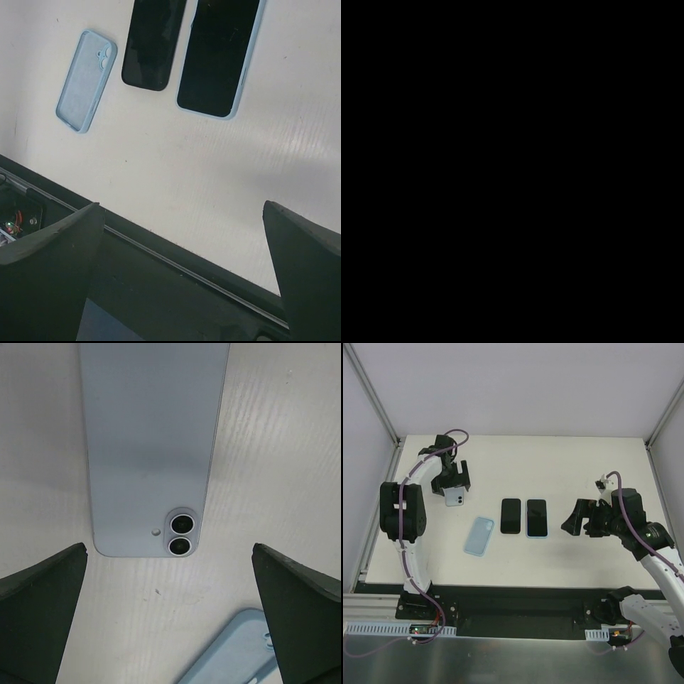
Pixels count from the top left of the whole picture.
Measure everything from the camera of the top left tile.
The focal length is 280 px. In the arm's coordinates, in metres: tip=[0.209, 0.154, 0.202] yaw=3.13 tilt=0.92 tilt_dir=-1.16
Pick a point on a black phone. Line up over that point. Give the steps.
Black phone: pixel (154, 43)
Where the gripper would land: (263, 179)
Error right in the picture ≈ -0.140 m
Error up in the picture ≈ 0.174 m
Picture right, in the arm's axes = (cos(yaw), sin(yaw)) = (cos(3.13), sin(3.13)) = (-1.000, 0.012)
Picture up, in the arm's axes = (-sin(yaw), cos(yaw)) = (-0.012, -1.000)
Move = error right × picture right + error up × picture up = -0.140 × (-1.000, 0.012) + 0.174 × (-0.012, -1.000) = (0.138, -0.176) m
Target = tip + move = (0.209, 0.154) + (0.138, -0.176) = (0.347, -0.022) m
Distance to move = √(0.138² + (-0.176)²) = 0.224 m
Lined up to begin with (within 0.02 m)? 0.224 ≥ 0.02, so no
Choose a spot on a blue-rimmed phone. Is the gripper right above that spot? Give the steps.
Blue-rimmed phone: pixel (219, 57)
Where the gripper would land: (263, 179)
Error right in the picture ≈ -0.050 m
Error up in the picture ≈ 0.140 m
Picture right, in the arm's axes = (cos(yaw), sin(yaw)) = (cos(3.13), sin(3.13)) = (-1.000, 0.012)
Picture up, in the arm's axes = (-sin(yaw), cos(yaw)) = (-0.012, -1.000)
Move = error right × picture right + error up × picture up = -0.050 × (-1.000, 0.012) + 0.140 × (-0.012, -1.000) = (0.048, -0.141) m
Target = tip + move = (0.209, 0.154) + (0.048, -0.141) = (0.257, 0.013) m
Distance to move = √(0.048² + (-0.141)²) = 0.149 m
Lined up (within 0.02 m)? 0.149 ≥ 0.02, so no
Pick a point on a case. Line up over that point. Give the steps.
Case: pixel (85, 80)
Where the gripper would land: (263, 179)
Error right in the picture ≈ -0.280 m
Error up in the picture ≈ 0.148 m
Picture right, in the arm's axes = (cos(yaw), sin(yaw)) = (cos(3.13), sin(3.13)) = (-1.000, 0.012)
Picture up, in the arm's axes = (-sin(yaw), cos(yaw)) = (-0.012, -1.000)
Move = error right × picture right + error up × picture up = -0.280 × (-1.000, 0.012) + 0.148 × (-0.012, -1.000) = (0.278, -0.151) m
Target = tip + move = (0.209, 0.154) + (0.278, -0.151) = (0.487, 0.003) m
Distance to move = √(0.278² + (-0.151)²) = 0.316 m
Lined up to begin with (within 0.02 m)? 0.316 ≥ 0.02, so no
